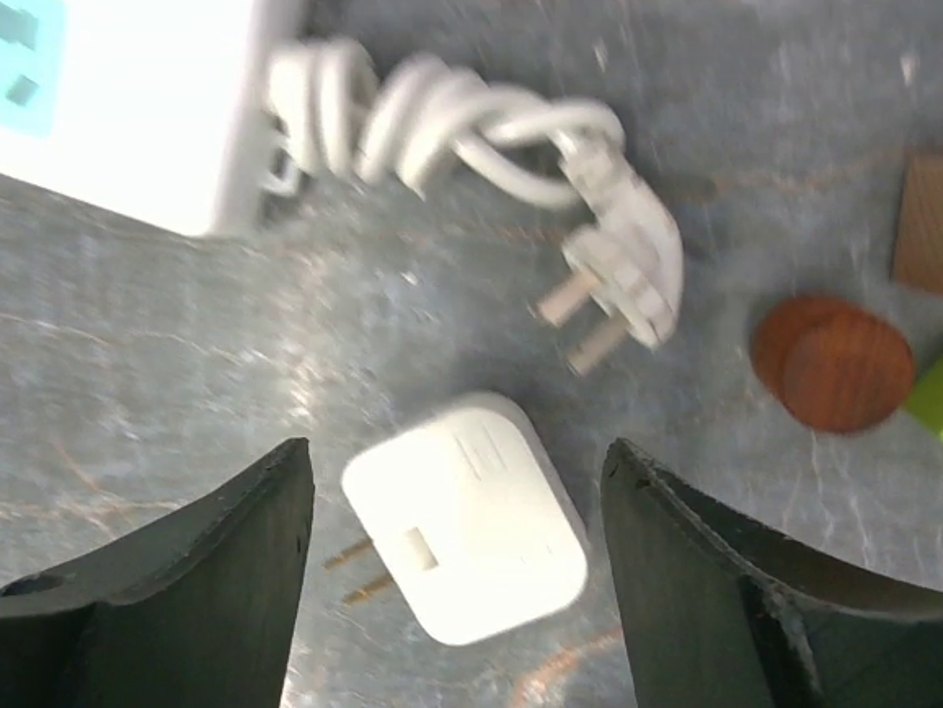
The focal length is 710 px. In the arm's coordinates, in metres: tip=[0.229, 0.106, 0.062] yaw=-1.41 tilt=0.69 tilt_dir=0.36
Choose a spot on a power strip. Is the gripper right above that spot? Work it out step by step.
Power strip: pixel (80, 84)
Spot straight below the gripper: (483, 404)
Offset right in the picture ≈ -0.095 m
Offset up in the picture ≈ 0.080 m
Picture right, in the arm's axes = (cos(yaw), sin(yaw)) = (cos(-1.41), sin(-1.41)) = (0.160, -0.987)
Picture up, in the arm's axes = (-sin(yaw), cos(yaw)) = (0.987, 0.160)
Move = offset right · picture right + offset up · picture up = -0.095 · (0.160, -0.987) + 0.080 · (0.987, 0.160) = (0.064, 0.107) m
New position = tip + move = (0.229, 0.106) + (0.064, 0.107) = (0.293, 0.213) m
Distance to move = √(0.064² + 0.107²) = 0.125 m
Lined up (within 0.02 m)? 0.125 ≥ 0.02, so no
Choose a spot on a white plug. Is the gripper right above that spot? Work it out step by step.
White plug: pixel (456, 493)
Spot straight below the gripper: (483, 404)
Offset right in the picture ≈ -0.007 m
Offset up in the picture ≈ -0.025 m
Picture right, in the arm's axes = (cos(yaw), sin(yaw)) = (cos(-1.41), sin(-1.41)) = (0.160, -0.987)
Picture up, in the arm's axes = (-sin(yaw), cos(yaw)) = (0.987, 0.160)
Move = offset right · picture right + offset up · picture up = -0.007 · (0.160, -0.987) + (-0.025) · (0.987, 0.160) = (-0.026, 0.003) m
New position = tip + move = (0.229, 0.106) + (-0.026, 0.003) = (0.203, 0.109) m
Distance to move = √((-0.026)² + 0.003²) = 0.026 m
Lined up (within 0.02 m)? 0.026 ≥ 0.02, so no
